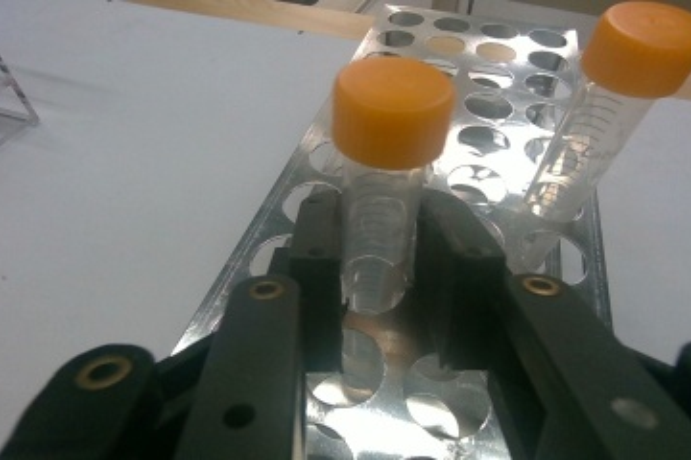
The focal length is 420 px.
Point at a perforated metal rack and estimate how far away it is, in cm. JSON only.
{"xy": [396, 409], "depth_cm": 8.1}
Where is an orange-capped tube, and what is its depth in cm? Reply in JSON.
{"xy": [392, 92], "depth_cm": 6.0}
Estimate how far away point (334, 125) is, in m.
0.07
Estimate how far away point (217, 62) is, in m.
0.33
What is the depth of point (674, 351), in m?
0.18
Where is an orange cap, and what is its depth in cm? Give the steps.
Pixel: (649, 41)
Opposite edges: (597, 25), (690, 71)
Size in the image = √((690 - 597)² + (71 - 25)²) = 104 px
Real size ≈ 2.0 cm
Depth = focal length · real size / size in the image = 420 · 2.0 / 104 = 8.1 cm
